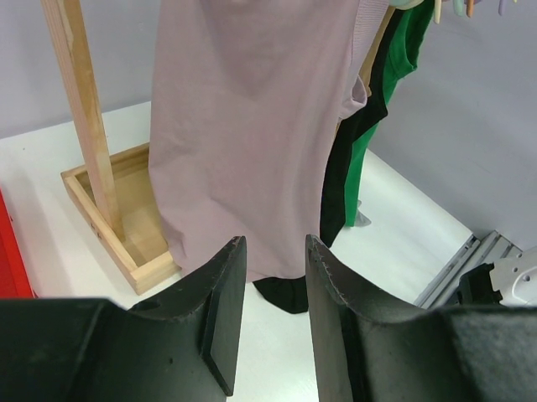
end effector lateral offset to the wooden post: 0.172 m left
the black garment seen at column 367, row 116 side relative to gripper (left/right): right
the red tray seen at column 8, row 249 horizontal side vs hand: left
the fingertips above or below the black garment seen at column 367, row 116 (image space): below
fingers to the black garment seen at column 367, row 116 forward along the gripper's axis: 0.373 m
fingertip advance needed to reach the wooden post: 0.201 m
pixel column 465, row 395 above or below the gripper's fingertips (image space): below
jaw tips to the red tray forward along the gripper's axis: 0.132 m
